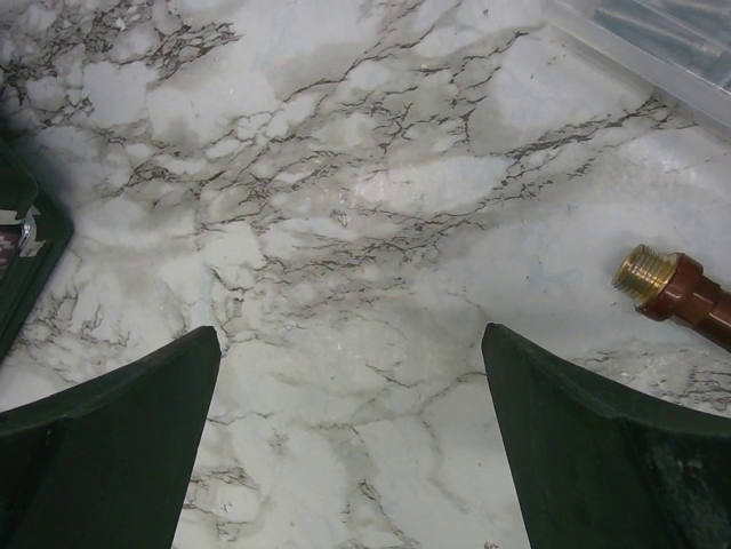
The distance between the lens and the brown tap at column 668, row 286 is 6.4 inches.
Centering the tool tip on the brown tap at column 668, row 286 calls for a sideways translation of 4.6 inches right.
